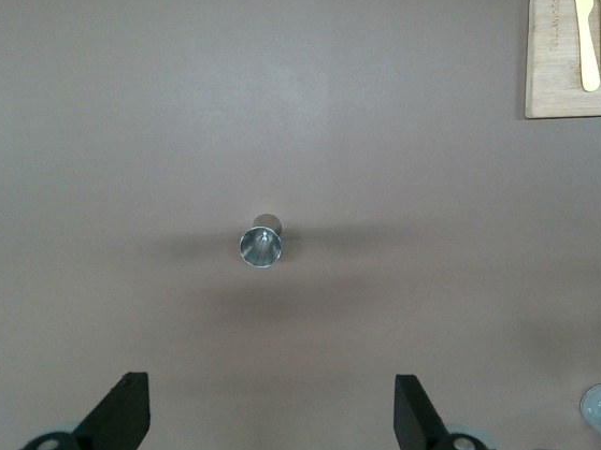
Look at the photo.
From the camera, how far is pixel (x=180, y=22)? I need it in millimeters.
531 millimeters, roughly.
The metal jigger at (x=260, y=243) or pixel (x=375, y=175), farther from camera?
Pixel (x=375, y=175), it's more distant.
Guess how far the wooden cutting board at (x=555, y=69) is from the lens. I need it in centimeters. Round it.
That's 54 centimeters.
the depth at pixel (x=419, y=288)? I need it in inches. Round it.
24 inches from the camera.
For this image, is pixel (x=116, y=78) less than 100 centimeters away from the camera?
Yep
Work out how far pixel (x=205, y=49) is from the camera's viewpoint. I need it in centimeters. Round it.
Its depth is about 54 centimeters.
